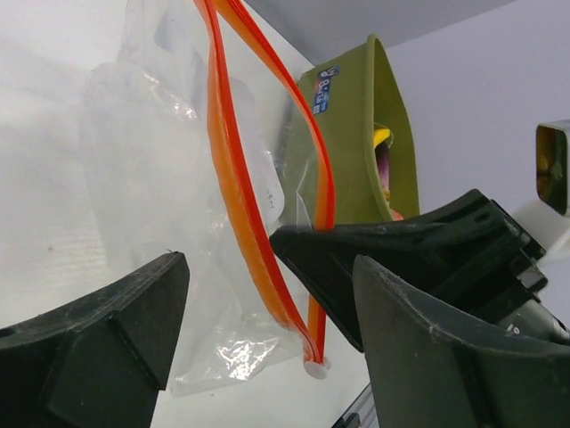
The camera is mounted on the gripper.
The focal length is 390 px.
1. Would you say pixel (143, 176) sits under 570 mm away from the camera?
yes
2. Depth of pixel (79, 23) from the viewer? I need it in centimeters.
It's about 34.0 cm away.
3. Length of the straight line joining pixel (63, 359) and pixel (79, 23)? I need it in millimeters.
About 366 mm, straight-line.
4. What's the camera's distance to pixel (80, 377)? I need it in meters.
It's about 0.072 m away.
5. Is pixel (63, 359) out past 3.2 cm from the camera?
yes
